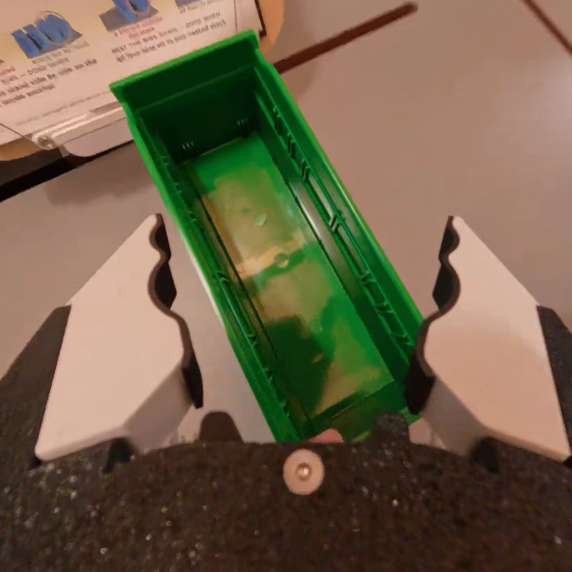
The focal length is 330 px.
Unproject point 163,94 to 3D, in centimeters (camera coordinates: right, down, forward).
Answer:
(-8.9, -14.0, 23.0)

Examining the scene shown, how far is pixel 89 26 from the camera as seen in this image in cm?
26.3

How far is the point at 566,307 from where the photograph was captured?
0.386 m

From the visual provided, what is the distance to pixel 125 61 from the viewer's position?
28.8cm

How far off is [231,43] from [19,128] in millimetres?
215

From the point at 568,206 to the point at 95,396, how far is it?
21.15 inches

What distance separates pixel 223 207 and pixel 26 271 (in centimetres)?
25.9

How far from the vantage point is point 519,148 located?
40.9cm

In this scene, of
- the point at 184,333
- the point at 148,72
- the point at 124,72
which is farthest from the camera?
the point at 124,72

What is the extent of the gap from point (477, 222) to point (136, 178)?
1.423 feet

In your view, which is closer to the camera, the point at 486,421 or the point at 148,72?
the point at 486,421

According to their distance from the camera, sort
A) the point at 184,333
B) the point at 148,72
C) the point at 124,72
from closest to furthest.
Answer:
the point at 184,333 → the point at 148,72 → the point at 124,72

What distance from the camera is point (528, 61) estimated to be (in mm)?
423

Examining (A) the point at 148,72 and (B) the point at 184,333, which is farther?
(A) the point at 148,72

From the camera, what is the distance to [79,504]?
0.055 meters

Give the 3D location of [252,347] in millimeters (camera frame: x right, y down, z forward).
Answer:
(-20, 37, 222)

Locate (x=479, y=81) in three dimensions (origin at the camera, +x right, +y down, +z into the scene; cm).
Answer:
(27.6, -29.1, 42.1)

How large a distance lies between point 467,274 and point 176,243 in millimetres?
364

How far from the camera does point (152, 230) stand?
11.7cm

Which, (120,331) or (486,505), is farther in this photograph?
(120,331)

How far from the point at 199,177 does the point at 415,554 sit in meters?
0.317

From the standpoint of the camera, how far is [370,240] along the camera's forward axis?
8.03 inches

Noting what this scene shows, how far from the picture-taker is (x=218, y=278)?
23.0 centimetres
